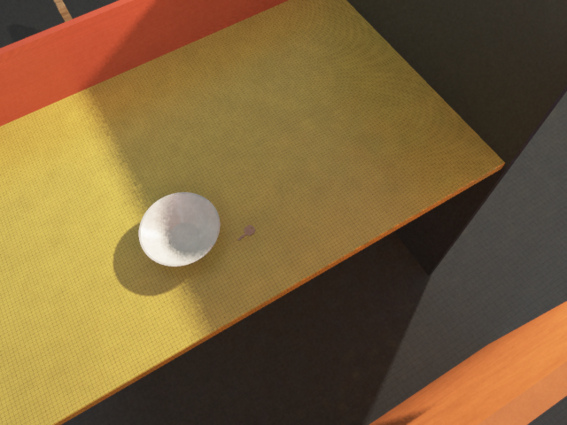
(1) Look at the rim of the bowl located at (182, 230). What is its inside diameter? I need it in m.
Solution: 0.178 metres
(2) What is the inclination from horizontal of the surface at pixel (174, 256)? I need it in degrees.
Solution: 41 deg
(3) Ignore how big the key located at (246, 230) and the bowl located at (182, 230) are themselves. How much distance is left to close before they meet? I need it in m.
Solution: 0.058 metres
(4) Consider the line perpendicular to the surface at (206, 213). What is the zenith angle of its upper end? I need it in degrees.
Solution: 41 deg
